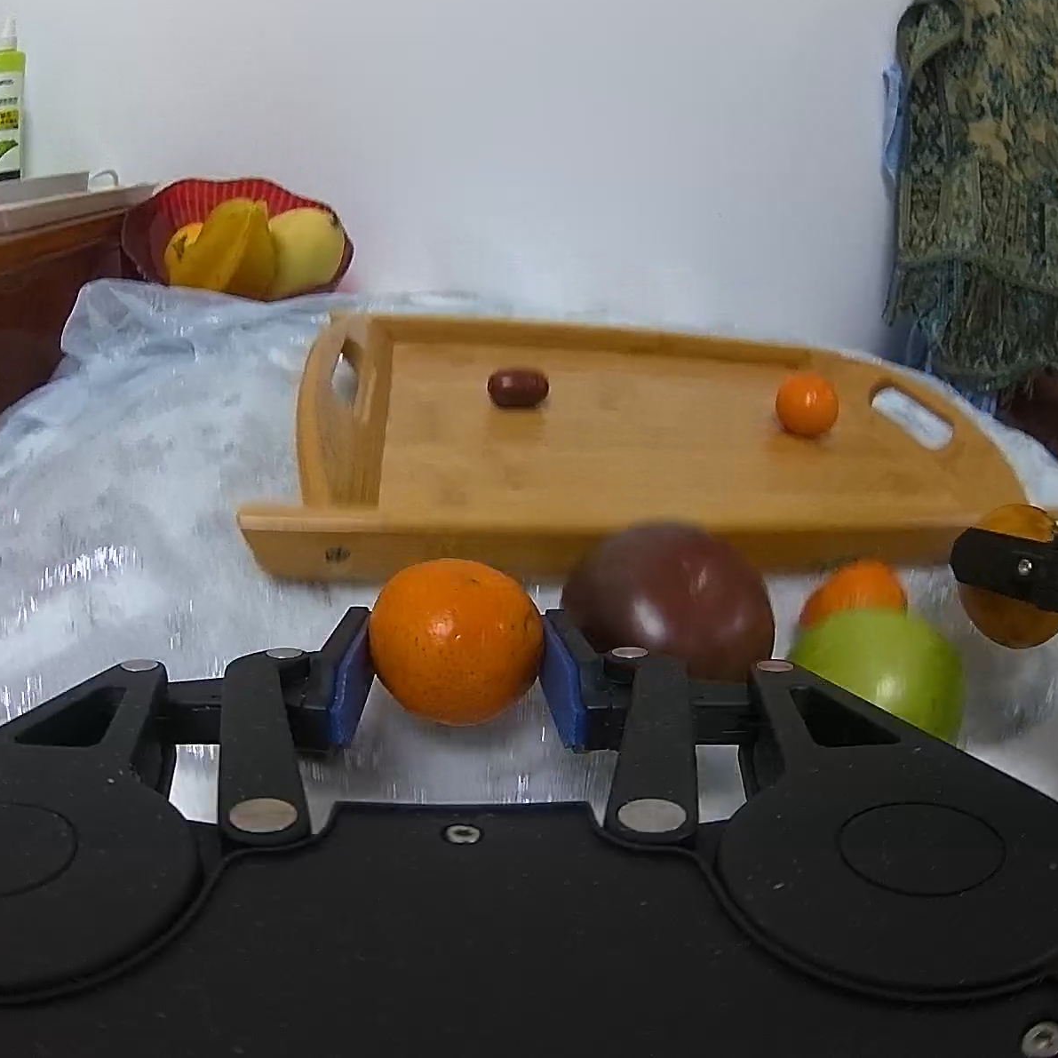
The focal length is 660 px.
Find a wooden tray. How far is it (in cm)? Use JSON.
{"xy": [643, 473], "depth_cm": 28.6}
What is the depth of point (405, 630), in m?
0.131
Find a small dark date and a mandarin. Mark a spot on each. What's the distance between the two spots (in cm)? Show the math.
Small dark date: pixel (519, 388), depth: about 33.3 cm
Mandarin: pixel (457, 641), depth: about 12.8 cm
Difference in the image plane: about 7.9 cm
Depth difference = 33.3 - 12.8 = 20.5 cm
Straight-line distance = sqrt(difference in the image plane^2 + depth difference^2) = sqrt(7.9^2 + 20.5^2) = 22.0 cm
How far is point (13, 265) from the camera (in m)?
0.374
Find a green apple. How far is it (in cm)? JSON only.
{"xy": [879, 672], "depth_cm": 13.7}
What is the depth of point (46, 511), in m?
0.249
